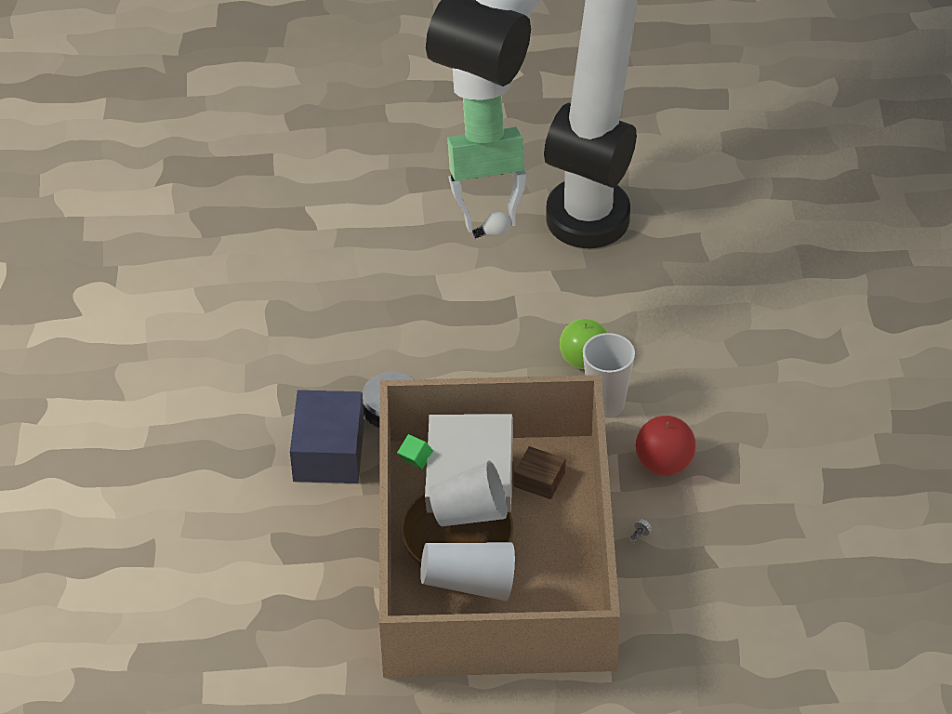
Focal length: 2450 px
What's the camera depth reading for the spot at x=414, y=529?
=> 327 cm.
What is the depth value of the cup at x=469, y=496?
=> 316 cm.
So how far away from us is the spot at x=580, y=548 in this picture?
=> 328 cm.
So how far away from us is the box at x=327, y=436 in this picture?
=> 333 cm.
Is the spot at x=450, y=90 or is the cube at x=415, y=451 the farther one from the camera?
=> The spot at x=450, y=90.
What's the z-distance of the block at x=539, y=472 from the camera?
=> 332 cm.
